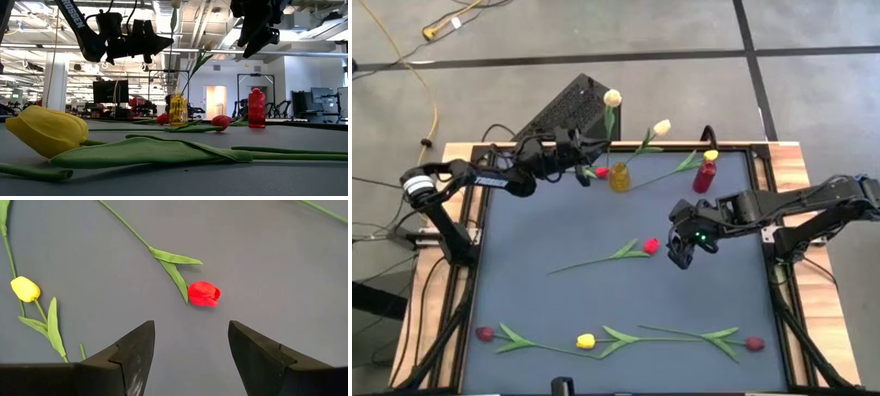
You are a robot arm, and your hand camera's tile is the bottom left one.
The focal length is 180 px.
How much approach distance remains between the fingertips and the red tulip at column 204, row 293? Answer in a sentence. The remaining forward travel before the fingers are even with the red tulip at column 204, row 293 is 14 centimetres.
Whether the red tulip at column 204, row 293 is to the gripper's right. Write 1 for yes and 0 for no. 1
